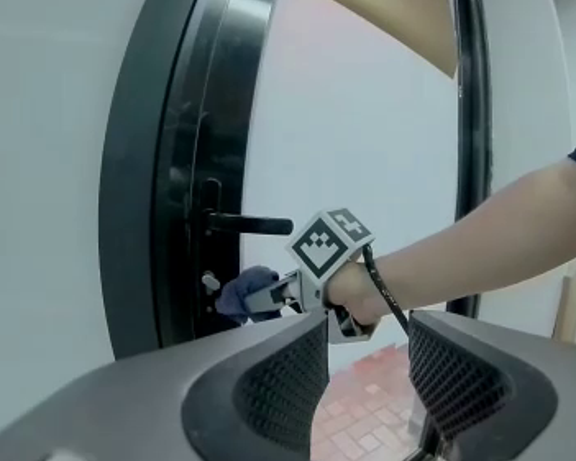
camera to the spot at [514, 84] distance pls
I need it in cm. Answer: 49
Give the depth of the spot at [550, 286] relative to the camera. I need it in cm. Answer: 47
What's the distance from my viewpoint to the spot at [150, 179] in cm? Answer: 29
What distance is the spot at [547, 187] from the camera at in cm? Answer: 15
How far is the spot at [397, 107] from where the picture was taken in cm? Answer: 51
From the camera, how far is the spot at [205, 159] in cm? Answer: 36
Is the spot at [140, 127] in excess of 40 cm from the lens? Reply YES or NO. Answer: NO
